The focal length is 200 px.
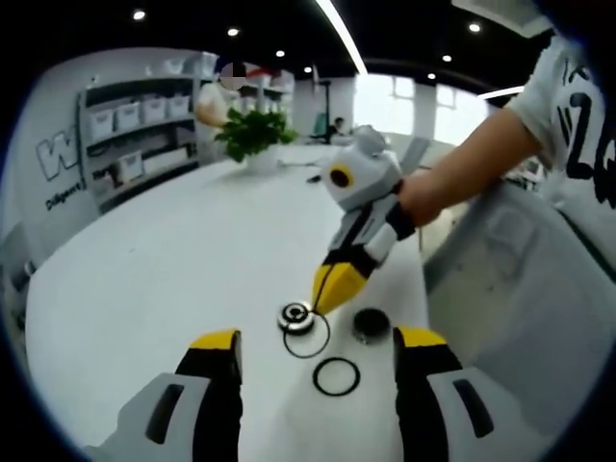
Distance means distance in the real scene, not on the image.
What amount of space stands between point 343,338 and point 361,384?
0.060m

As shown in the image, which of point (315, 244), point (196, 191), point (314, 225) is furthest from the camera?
point (196, 191)

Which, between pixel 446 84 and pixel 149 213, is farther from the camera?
pixel 446 84

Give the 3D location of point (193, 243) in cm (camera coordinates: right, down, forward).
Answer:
(-25.0, 1.6, 37.2)

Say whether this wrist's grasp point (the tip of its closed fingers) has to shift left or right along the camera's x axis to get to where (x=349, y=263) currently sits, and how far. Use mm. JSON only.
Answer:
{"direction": "right", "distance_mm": 27}

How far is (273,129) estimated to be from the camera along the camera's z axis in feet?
2.381

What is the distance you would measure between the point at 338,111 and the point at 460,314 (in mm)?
5431

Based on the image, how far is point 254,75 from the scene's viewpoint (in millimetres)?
2688

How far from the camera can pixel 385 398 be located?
14.1 centimetres

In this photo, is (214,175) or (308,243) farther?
(214,175)

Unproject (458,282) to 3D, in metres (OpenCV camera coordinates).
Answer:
(0.230, 0.074, 0.262)

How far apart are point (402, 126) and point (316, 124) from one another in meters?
3.537

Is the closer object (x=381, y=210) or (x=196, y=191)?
(x=381, y=210)

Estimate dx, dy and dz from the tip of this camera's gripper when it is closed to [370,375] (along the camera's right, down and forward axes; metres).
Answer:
(0.052, 0.081, 0.050)

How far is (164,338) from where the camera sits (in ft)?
0.600

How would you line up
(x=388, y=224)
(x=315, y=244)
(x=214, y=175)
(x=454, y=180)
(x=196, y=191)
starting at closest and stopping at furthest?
(x=388, y=224)
(x=454, y=180)
(x=315, y=244)
(x=196, y=191)
(x=214, y=175)

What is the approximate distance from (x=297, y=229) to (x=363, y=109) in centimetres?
518.5

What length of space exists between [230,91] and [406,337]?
184.2 cm

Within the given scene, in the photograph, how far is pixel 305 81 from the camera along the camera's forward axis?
4.115 meters

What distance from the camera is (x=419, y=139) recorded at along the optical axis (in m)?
0.951

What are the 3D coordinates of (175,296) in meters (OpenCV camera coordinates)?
(-0.208, 0.091, 0.246)

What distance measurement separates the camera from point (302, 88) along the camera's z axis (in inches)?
165.96

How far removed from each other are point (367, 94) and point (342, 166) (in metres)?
5.394

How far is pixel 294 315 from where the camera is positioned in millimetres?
215

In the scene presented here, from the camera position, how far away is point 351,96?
4.250 meters

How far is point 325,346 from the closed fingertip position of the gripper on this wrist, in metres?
0.101

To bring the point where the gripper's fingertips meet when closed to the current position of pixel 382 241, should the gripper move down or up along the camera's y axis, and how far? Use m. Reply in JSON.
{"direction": "up", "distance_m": 0.054}
